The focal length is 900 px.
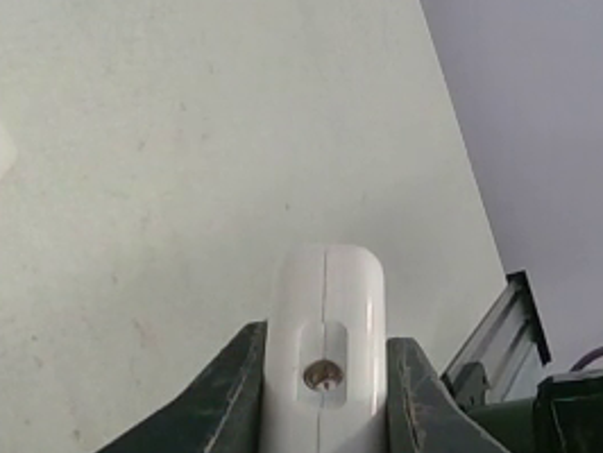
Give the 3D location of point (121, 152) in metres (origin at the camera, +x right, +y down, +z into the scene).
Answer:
(-0.069, -0.028, 0.351)

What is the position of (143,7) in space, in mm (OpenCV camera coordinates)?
(-67, -94, 391)

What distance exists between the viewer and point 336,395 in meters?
0.115

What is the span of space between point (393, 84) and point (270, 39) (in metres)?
0.185

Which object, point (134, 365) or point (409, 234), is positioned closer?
point (134, 365)

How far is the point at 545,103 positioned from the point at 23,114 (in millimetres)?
575

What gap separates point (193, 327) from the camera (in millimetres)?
362

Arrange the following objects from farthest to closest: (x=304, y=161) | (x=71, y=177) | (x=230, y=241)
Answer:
1. (x=304, y=161)
2. (x=230, y=241)
3. (x=71, y=177)

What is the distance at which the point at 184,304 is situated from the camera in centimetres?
36.1

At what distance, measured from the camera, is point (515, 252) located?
2.707 ft

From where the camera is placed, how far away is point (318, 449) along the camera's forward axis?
110 mm

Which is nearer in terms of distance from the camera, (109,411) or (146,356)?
(109,411)

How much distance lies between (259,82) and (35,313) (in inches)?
8.53

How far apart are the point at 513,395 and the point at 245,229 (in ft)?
1.285

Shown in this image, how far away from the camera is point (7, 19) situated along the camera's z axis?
1.028ft

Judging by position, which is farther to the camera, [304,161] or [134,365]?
[304,161]

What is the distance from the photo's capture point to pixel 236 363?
12.5 cm

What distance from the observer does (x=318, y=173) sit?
507 millimetres

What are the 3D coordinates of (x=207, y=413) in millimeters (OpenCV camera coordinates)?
(-11, 22, 105)

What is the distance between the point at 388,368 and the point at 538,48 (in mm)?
707

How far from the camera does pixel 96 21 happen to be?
358 mm

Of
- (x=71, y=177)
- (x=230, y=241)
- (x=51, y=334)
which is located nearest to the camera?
(x=51, y=334)

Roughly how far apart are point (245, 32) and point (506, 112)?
0.395 meters
